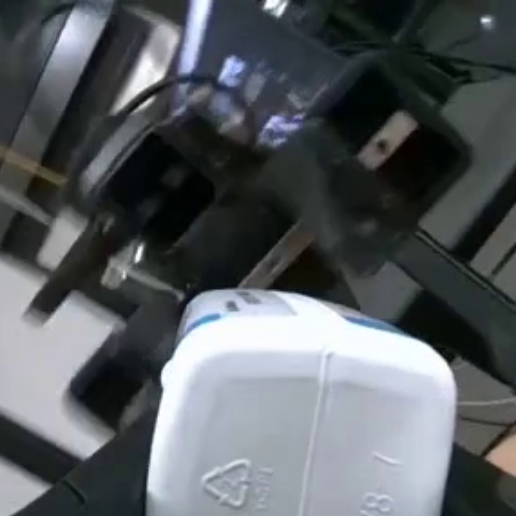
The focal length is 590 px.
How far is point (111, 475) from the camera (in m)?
0.075
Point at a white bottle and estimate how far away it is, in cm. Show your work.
Location: (299, 462)
Opposite edges: (150, 462), (440, 504)
Size in pixels = sqrt((440 - 150)^2 + (504 - 462)^2) = 293 px
True size ≈ 3.7 cm
Distance from the camera = focal length * true size / size in pixels = 590 * 3.7 / 293 = 7.5 cm
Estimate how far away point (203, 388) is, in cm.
7.4
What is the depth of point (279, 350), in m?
0.075
